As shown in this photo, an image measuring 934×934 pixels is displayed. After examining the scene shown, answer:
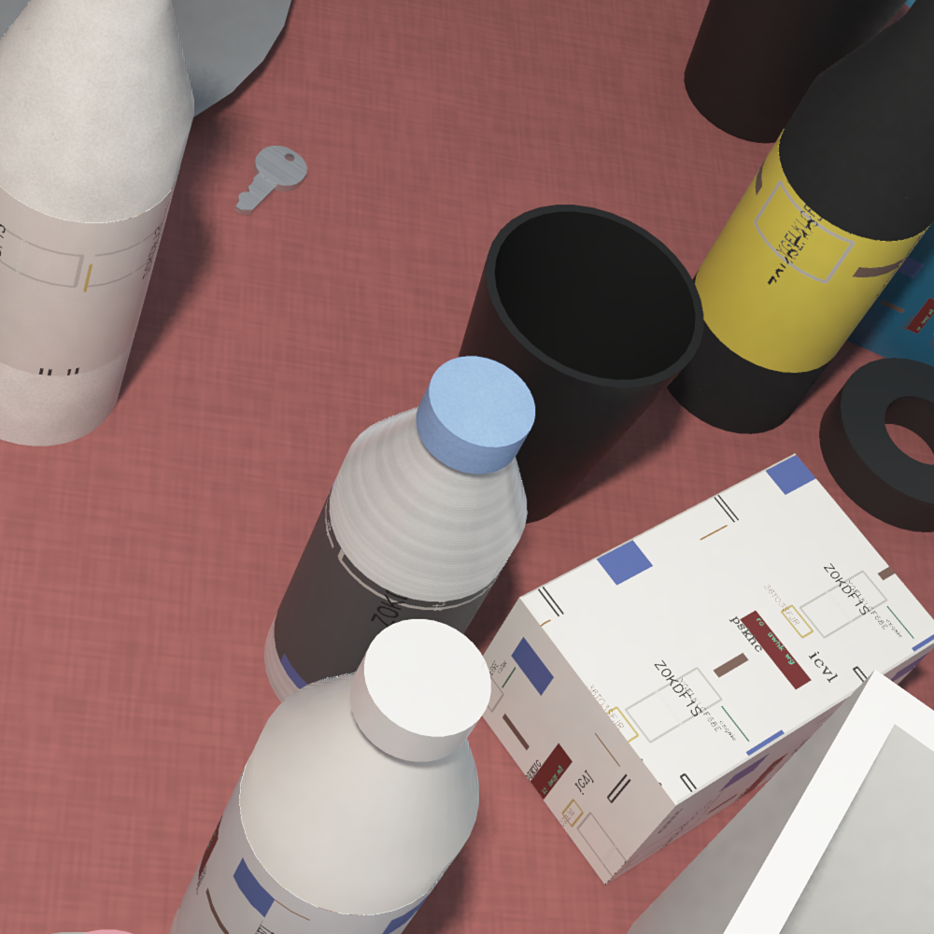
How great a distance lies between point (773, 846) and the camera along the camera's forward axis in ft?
1.525

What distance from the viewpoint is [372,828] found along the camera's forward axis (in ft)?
1.550

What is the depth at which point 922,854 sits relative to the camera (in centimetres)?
52.1

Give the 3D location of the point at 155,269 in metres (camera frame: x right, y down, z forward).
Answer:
(-0.112, -0.071, 0.726)

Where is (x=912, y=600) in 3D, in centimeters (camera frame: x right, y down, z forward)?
(14.7, 4.4, 66.2)

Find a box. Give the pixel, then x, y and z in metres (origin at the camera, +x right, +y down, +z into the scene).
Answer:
(695,661), at (0.071, 0.060, 0.622)

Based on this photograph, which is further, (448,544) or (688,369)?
(688,369)

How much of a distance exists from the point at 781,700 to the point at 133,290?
237mm

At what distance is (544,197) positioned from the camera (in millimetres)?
805

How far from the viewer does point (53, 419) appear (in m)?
0.658

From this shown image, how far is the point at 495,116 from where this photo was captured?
2.700 ft

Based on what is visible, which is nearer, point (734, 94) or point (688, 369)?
point (688, 369)

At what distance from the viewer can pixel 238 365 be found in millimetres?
713

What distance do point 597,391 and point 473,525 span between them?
0.091 metres

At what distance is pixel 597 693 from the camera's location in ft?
1.984

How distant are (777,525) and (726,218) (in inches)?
8.14

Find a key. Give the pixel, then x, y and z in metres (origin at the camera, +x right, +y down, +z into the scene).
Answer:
(272, 176), at (-0.074, -0.110, 0.763)

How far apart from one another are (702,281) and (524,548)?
0.398ft

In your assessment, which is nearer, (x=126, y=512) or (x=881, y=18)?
(x=126, y=512)
